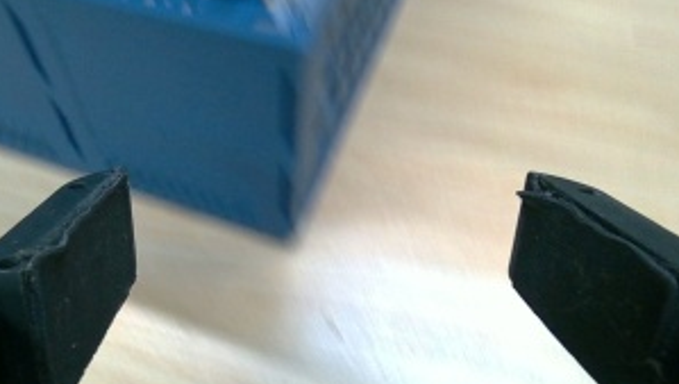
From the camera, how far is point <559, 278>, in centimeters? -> about 8.9 cm
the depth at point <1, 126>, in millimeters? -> about 172 mm
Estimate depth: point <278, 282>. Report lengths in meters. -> about 0.161 m
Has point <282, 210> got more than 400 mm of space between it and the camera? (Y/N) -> N
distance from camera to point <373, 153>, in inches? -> about 7.8 in
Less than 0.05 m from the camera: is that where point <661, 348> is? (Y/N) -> N
